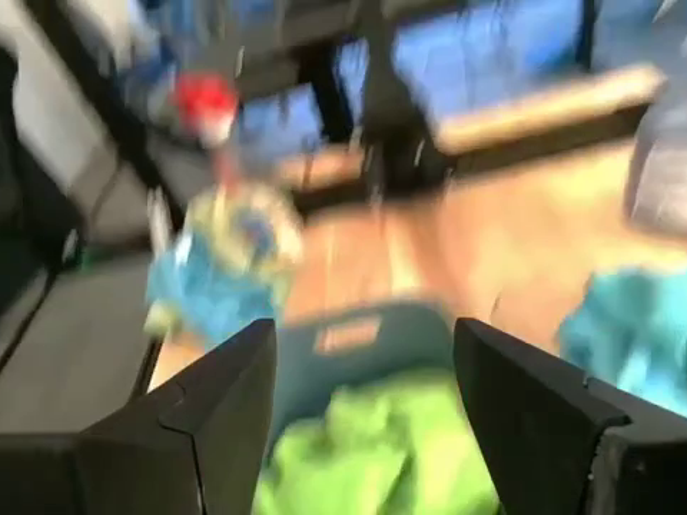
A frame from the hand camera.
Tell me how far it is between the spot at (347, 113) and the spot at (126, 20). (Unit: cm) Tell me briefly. The distance of the spot at (347, 113) from the spot at (126, 20) is about 288.9 centimetres.
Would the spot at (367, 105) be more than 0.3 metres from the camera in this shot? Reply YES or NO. YES
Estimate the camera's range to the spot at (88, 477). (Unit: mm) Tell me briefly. The camera is separated from the spot at (88, 477) by 36 millimetres.
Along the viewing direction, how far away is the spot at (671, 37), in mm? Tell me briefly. Along the camera's viewing axis, the spot at (671, 37) is 2511 millimetres out.
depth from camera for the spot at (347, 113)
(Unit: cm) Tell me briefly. The depth of the spot at (347, 113) is 109.5 centimetres.
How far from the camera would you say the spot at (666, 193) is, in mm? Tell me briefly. The camera sees the spot at (666, 193) at a depth of 488 millimetres.
